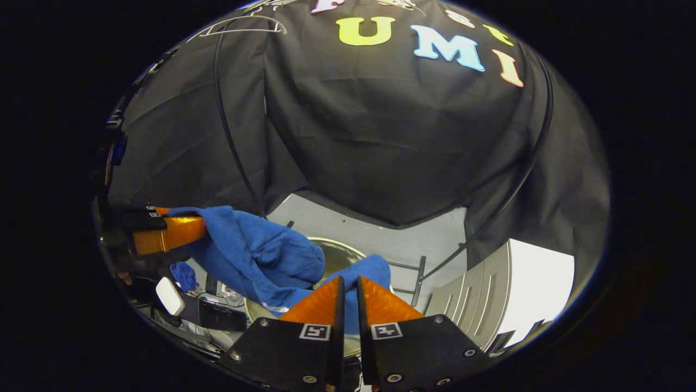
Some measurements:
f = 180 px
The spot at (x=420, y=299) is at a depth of 71 cm.
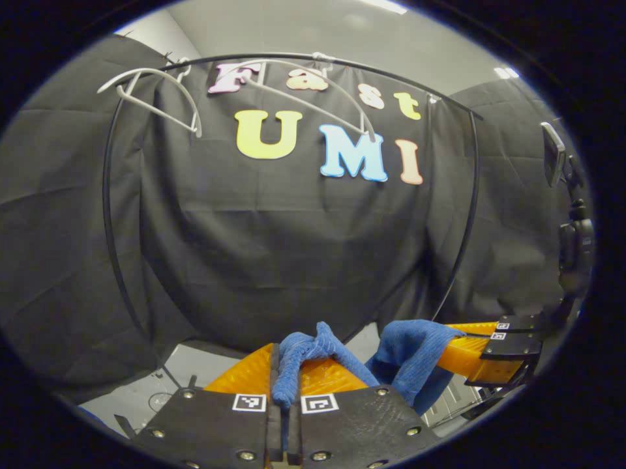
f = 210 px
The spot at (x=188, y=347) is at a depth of 90 cm.
